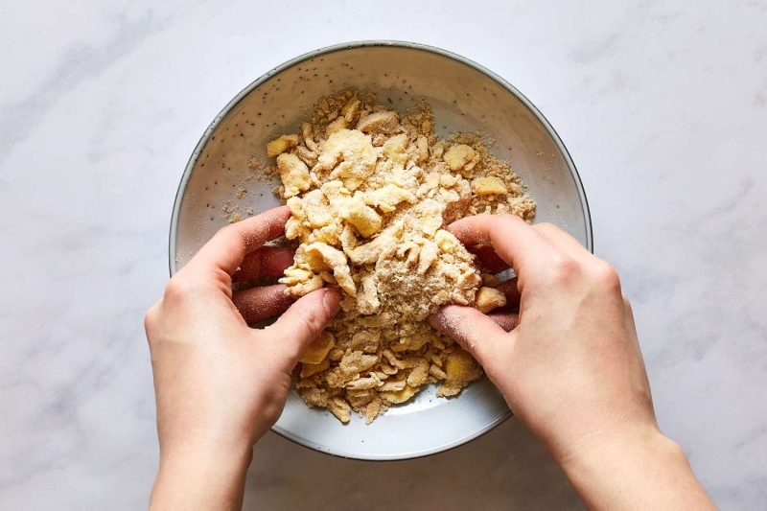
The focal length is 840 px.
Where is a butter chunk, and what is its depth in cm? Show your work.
Location: (335, 265)
Opposite edges: (316, 243), (356, 294)
Size in the image = √((356 - 316)² + (294 - 243)²) = 65 px
Physical size ≈ 3.8 cm
Depth = focal length · physical size / size in the image = 840 · 3.8 / 65 = 49.1 cm
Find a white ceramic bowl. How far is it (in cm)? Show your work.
Location: (452, 113)
Opposite edges: (357, 44), (411, 455)
Size in the image = √((411 - 357)² + (455 - 44)²) = 415 px
Physical size ≈ 26.2 cm
Depth = focal length · physical size / size in the image = 840 · 26.2 / 415 = 53.0 cm
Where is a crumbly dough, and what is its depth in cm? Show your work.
Location: (385, 246)
Opposite edges: (380, 413), (385, 108)
Size in the image = √((385 - 380)² + (413 - 108)²) = 305 px
Physical size ≈ 18.9 cm
Depth = focal length · physical size / size in the image = 840 · 18.9 / 305 = 52.1 cm
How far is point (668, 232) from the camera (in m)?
0.59
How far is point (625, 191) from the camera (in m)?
0.58
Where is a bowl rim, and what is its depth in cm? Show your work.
Location: (326, 52)
Opposite edges: (346, 43), (406, 457)
Size in the image = √((406 - 346)² + (457 - 43)²) = 418 px
Physical size ≈ 25.2 cm
Depth = focal length · physical size / size in the image = 840 · 25.2 / 418 = 50.6 cm
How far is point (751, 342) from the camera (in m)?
0.59
